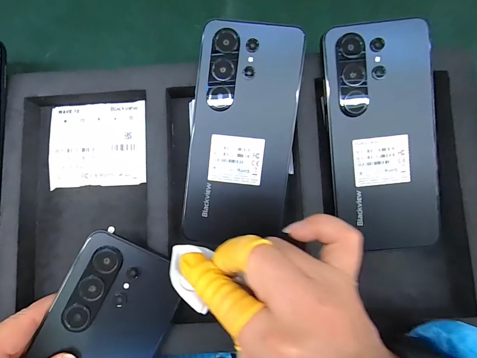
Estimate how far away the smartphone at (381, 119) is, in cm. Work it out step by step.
Edge pixels: (375, 21), (388, 249)
Actual span parallel to the image plane ≈ 17.1 cm
Span in pixels = √((388 - 375)² + (249 - 21)²) = 228 px
Focal length ≈ 280 px
Depth = focal length · actual span / span in pixels = 280 · 17.1 / 228 = 21.0 cm
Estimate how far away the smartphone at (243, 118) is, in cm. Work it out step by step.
Edge pixels: (244, 21), (219, 244)
Actual span parallel to the image plane ≈ 16.9 cm
Span in pixels = √((244 - 219)² + (244 - 21)²) = 224 px
Depth = focal length · actual span / span in pixels = 280 · 16.9 / 224 = 21.1 cm
